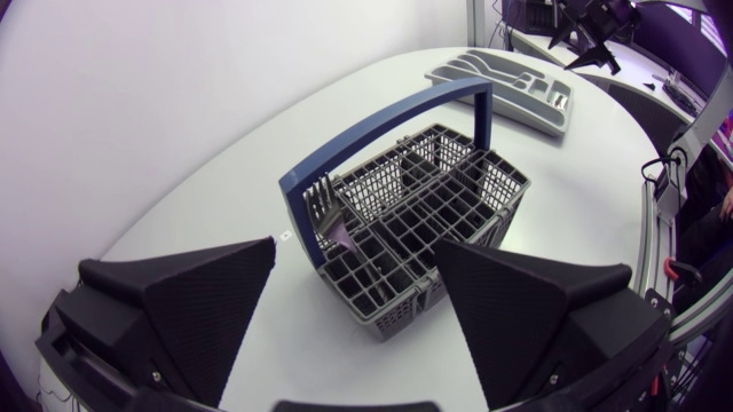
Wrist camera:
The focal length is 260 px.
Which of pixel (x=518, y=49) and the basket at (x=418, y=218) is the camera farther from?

pixel (x=518, y=49)

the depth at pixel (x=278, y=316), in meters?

about 0.300 m

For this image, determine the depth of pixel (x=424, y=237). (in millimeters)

about 224 mm

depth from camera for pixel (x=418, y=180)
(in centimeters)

about 26.9 cm

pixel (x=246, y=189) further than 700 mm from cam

nope

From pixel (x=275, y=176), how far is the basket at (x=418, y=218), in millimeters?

about 351 mm

